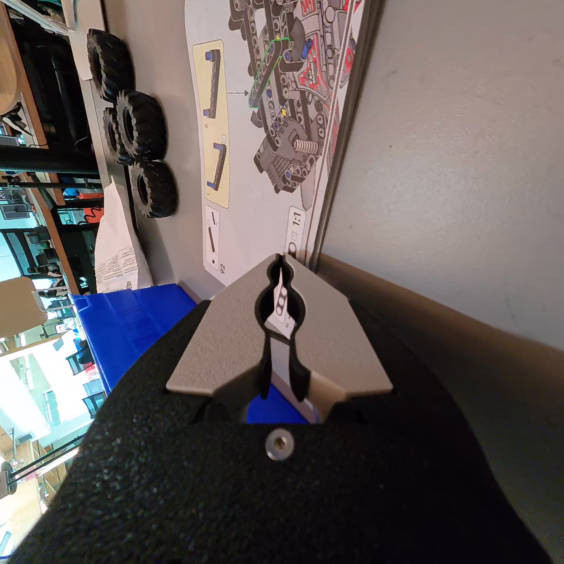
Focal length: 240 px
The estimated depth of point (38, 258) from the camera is 1.31 meters.
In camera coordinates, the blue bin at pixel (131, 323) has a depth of 0.23 meters.
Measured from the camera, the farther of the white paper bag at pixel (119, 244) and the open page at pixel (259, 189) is the white paper bag.
